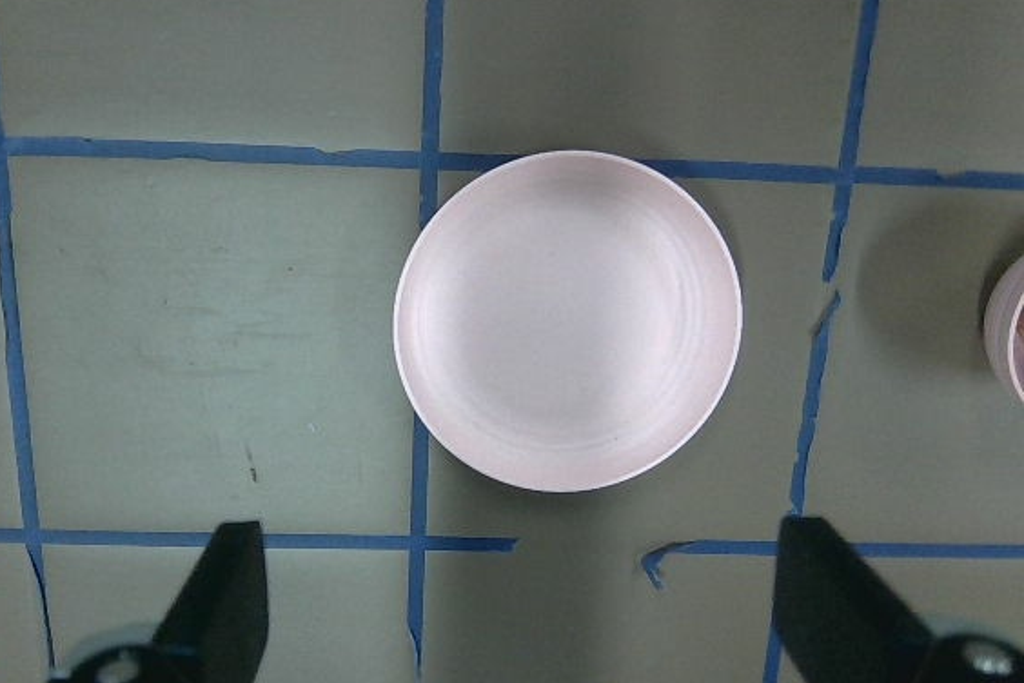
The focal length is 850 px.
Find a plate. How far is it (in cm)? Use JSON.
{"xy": [571, 295], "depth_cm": 48.8}
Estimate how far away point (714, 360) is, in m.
0.483
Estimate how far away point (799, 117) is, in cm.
47.2
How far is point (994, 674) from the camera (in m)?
0.094
